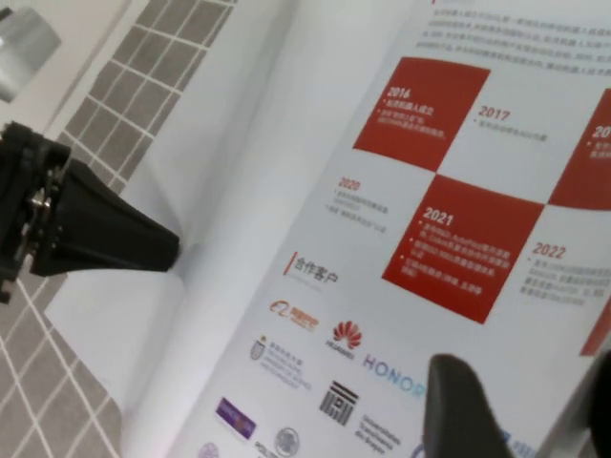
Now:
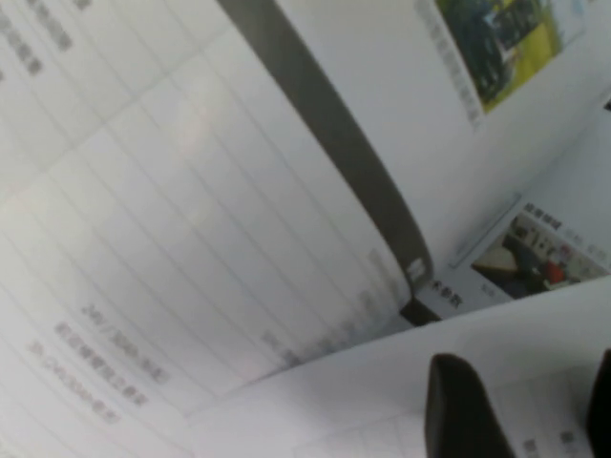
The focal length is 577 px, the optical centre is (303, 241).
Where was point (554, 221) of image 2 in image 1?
[362, 200]
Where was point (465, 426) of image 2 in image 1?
on the gripper
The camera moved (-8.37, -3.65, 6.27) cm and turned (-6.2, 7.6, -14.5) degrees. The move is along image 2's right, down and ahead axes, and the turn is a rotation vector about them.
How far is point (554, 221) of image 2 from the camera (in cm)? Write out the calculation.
Match in image 1: (362, 200)
Lens distortion: small
Corrected for the turn = (362, 200) rotated by (6.2, -7.6, 14.5) degrees = (303, 144)
Shift in x = 303 - 554 = -251 px
Pixels from centre = 303 - 303 = 0 px
Depth = (focal length × move right - pixels from centre × move ahead) / shift = (577 × (-8.37) - 0 × 6.27) / (-251) = (-4829.49 - 0) / (-251) = -4829.49 / (-251) = 19.2 cm
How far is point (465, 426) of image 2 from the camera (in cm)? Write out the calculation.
Match in image 1: it moves with the camera, so can't triangulate
Depth by eye ≈ 8.7 cm
